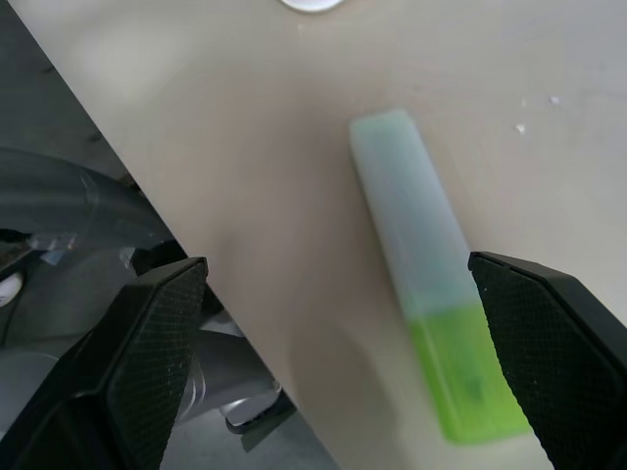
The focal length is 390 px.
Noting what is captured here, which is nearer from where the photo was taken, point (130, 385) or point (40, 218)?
point (130, 385)

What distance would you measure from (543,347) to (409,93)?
0.494 ft

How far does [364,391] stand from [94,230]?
49.2 centimetres

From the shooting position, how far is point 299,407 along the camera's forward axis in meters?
0.138

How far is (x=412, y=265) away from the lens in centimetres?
15.5

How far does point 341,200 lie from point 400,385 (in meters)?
0.079

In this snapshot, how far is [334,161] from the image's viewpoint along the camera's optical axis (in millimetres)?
181

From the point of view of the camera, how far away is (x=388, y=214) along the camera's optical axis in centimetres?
16.6

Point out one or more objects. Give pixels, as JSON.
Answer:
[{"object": "highlighter", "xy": [420, 263]}]

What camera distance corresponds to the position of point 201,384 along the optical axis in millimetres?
411

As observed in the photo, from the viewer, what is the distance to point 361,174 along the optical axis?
176 mm

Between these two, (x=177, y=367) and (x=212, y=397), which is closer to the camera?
(x=177, y=367)

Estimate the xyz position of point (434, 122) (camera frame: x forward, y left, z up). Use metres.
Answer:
(0.183, -0.060, 0.053)

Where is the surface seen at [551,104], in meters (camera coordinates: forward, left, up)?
(0.181, -0.115, 0.061)

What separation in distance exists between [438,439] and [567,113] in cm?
15.5

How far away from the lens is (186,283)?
0.090 meters

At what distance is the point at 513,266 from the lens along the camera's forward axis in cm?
8.4

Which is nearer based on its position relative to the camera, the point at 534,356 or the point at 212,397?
the point at 534,356
